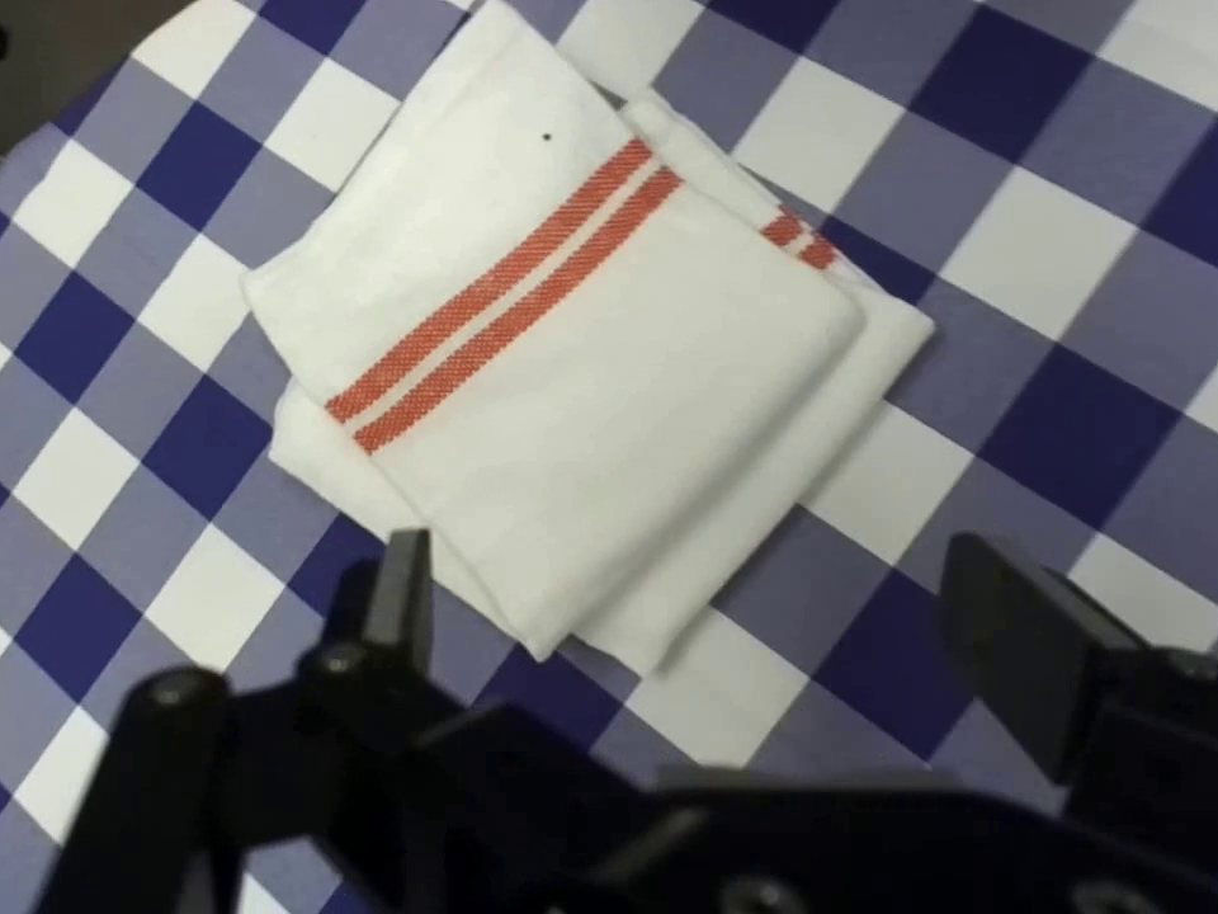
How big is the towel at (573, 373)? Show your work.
Real size: about 18.2 cm
Opposite edges: (350, 180), (711, 493)
Size in pixels = sqrt((711 - 350)^2 + (493 - 180)^2) = 478 px
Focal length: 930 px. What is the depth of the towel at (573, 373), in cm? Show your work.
Distance = focal length * real size / size in pixels = 930 * 18.2 / 478 = 35.4 cm
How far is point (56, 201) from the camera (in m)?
0.398
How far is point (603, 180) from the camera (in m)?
0.331
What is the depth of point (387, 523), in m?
0.340
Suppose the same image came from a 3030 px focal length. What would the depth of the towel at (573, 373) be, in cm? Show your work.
Distance = focal length * real size / size in pixels = 3030 * 18.2 / 478 = 115.4 cm
